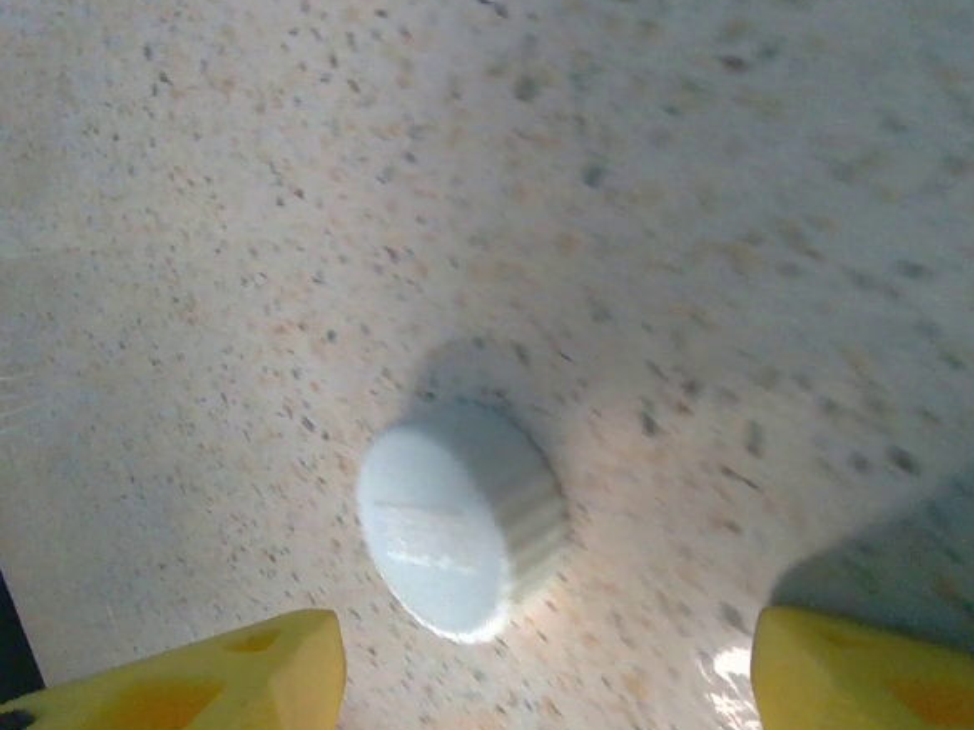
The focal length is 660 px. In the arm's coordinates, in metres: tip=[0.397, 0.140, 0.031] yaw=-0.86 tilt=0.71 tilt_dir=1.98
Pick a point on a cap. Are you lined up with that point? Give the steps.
Cap: pixel (460, 518)
Spot straight below the gripper: (625, 582)
Gap right in the image ≈ -0.023 m
Gap up in the image ≈ 0.010 m
Image right, in the arm's axes = (cos(yaw), sin(yaw)) = (cos(-0.86), sin(-0.86)) = (0.652, -0.758)
Image up, in the arm's axes = (-sin(yaw), cos(yaw)) = (0.758, 0.652)
Move = gap right × image right + gap up × image up = -0.023 × (0.652, -0.758) + 0.010 × (0.758, 0.652) = (-0.007, 0.024) m
New position = tip + move = (0.397, 0.140) + (-0.007, 0.024) = (0.390, 0.164) m
Distance to move = √((-0.007)² + 0.024²) = 0.025 m
Lined up (within 0.02 m)? 0.025 ≥ 0.02, so no
